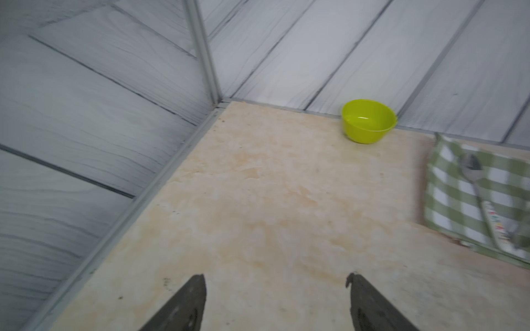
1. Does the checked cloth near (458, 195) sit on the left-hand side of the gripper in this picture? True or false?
False.
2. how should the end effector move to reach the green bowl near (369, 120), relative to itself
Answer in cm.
right 22.8; up 0.0; forward 37.7
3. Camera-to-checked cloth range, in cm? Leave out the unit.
30.4
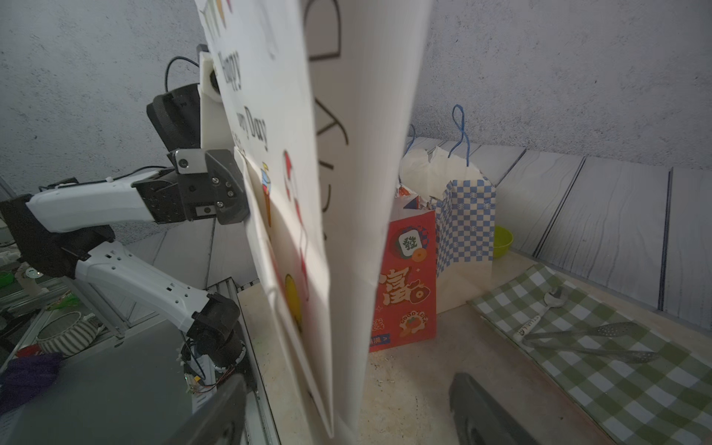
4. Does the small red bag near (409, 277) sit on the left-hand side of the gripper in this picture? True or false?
False.
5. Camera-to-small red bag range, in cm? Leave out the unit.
43.9
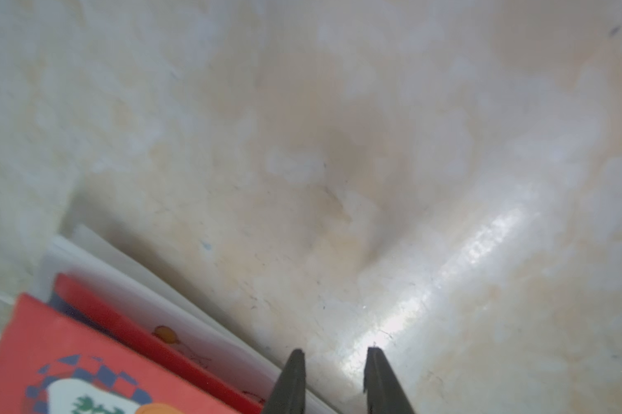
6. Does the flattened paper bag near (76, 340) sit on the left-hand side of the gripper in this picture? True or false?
True.
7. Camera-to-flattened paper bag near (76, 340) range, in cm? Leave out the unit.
10.5
